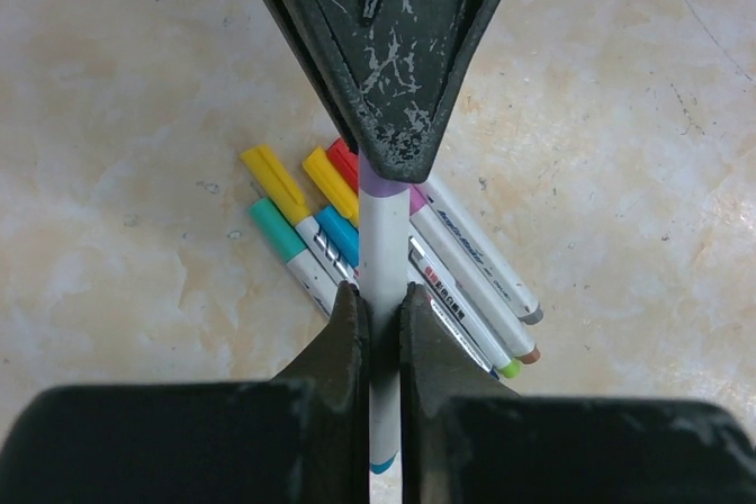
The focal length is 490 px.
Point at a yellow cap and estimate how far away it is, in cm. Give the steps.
Location: (260, 160)
Edges: (252, 148), (303, 218)
Size in pixels = sqrt((303 - 252)^2 + (218 - 148)^2) = 87 px
Physical size ≈ 3.9 cm
Depth = focal length * physical size / size in pixels = 490 * 3.9 / 87 = 22.0 cm
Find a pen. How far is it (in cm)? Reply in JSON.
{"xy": [280, 234], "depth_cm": 22.1}
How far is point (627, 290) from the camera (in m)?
0.25
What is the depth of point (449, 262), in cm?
23.0
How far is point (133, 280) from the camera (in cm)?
22.3
